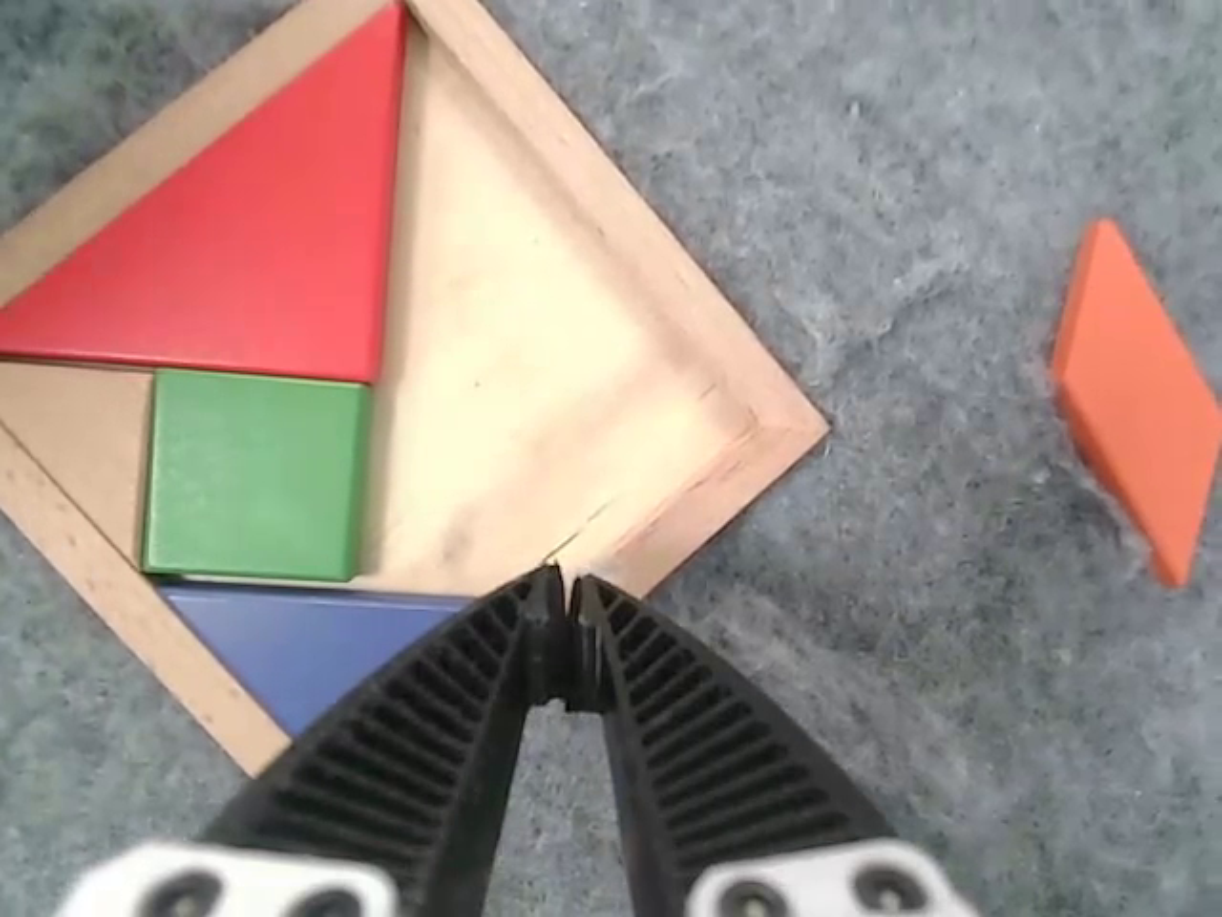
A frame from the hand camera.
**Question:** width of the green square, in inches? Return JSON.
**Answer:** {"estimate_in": 1.5}

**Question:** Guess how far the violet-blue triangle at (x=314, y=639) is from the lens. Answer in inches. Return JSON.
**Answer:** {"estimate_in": 6.2}

